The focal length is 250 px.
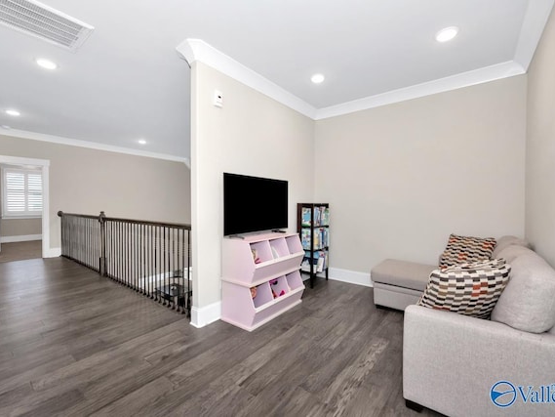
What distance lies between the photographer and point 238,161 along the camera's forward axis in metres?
2.80

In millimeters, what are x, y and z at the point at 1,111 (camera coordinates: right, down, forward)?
(-4328, -1516, 4001)

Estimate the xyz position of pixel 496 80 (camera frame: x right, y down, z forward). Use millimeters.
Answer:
(2370, -1380, 2717)

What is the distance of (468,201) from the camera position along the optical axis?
2.91 m

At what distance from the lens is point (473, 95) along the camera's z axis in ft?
9.37

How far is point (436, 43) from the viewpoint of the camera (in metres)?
2.31

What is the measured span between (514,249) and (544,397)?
1.09 m

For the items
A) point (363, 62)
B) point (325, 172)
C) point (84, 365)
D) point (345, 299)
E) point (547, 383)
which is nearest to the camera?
point (547, 383)

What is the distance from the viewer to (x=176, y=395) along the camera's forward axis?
1.58m

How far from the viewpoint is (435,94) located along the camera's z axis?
10.1 ft

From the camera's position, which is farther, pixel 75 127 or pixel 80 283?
pixel 75 127

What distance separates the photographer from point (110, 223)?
434 cm

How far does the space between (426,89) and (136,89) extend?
365 cm

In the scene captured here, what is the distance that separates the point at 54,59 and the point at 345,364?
390 centimetres

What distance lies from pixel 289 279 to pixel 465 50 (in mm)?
2960

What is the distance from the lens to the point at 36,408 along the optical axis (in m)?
1.47

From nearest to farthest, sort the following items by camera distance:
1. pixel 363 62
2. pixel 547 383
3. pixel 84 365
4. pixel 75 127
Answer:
pixel 547 383 → pixel 84 365 → pixel 363 62 → pixel 75 127

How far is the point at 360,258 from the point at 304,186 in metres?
1.35

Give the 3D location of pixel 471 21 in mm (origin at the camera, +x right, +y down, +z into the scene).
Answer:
(1569, -1505, 2034)

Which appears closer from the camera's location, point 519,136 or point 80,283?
point 519,136

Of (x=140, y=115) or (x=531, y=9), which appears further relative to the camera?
(x=140, y=115)

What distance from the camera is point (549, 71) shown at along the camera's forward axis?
6.01 ft

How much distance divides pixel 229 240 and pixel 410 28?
2.47 meters
